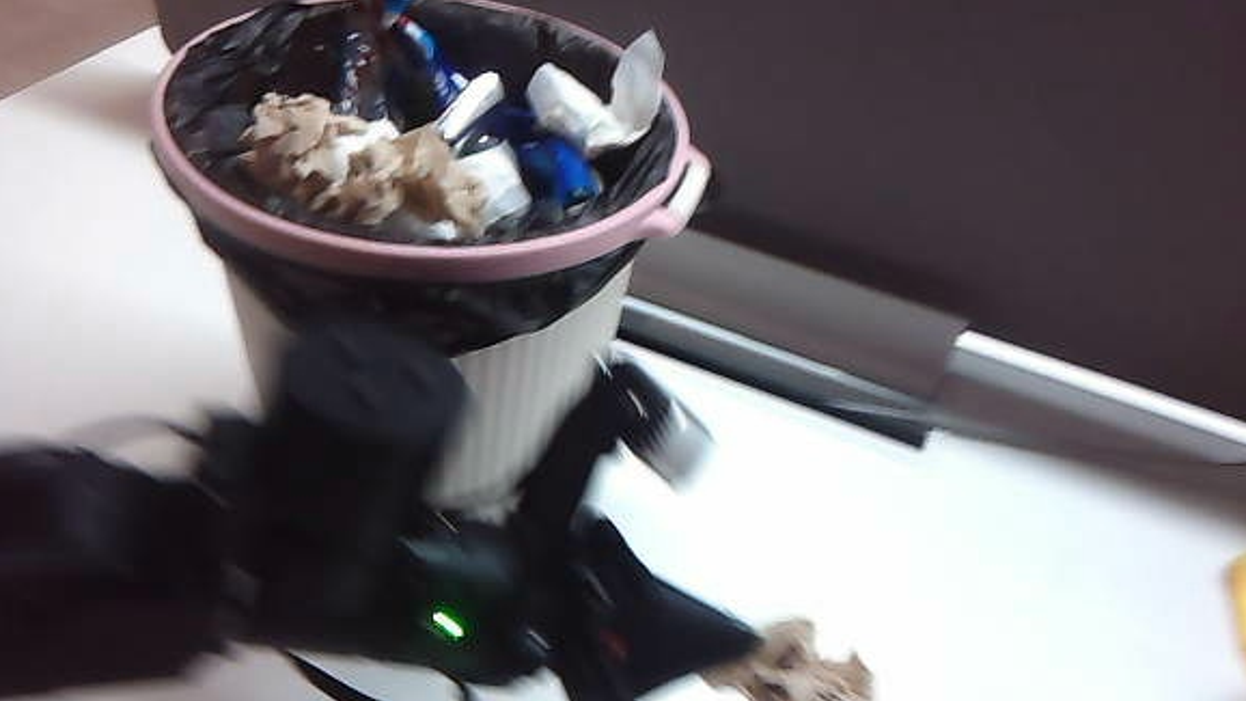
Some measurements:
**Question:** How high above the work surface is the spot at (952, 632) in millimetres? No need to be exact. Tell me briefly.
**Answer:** It's 0 millimeters up.

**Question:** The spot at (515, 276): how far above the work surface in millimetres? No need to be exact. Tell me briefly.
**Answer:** It's 249 millimeters up.

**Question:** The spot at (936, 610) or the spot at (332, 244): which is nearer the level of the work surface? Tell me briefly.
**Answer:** It's the spot at (936, 610).

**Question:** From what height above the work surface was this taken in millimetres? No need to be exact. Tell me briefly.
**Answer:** The camera is at 491 millimeters.

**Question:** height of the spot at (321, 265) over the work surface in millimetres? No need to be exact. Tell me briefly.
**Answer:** It's 248 millimeters up.

